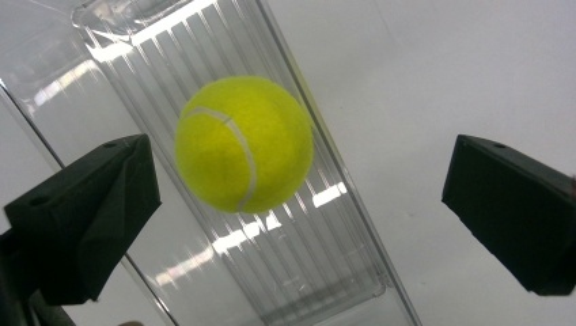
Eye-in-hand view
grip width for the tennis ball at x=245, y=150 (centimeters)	6.2
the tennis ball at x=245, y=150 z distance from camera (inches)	4.7
